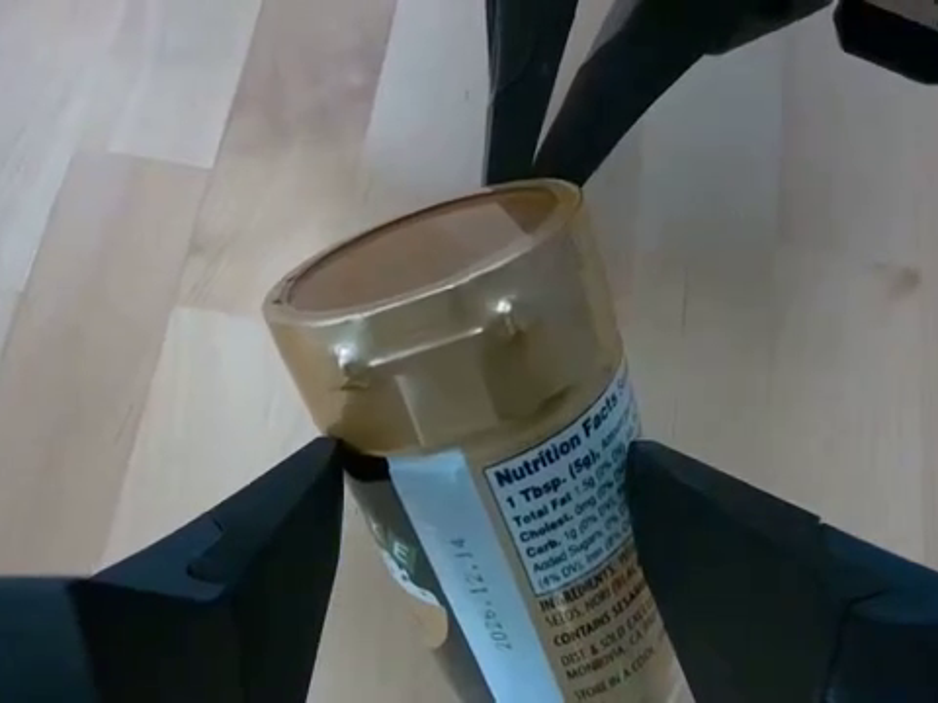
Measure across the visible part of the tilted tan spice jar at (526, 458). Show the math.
Real size ≈ 4.7 cm
Opposite edges: (359, 503), (636, 429)
Apparent size = sqrt((636 - 359)^2 + (503 - 429)^2) = 287 px
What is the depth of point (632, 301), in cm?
19.6
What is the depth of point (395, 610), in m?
0.173
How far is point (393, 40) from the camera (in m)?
0.218
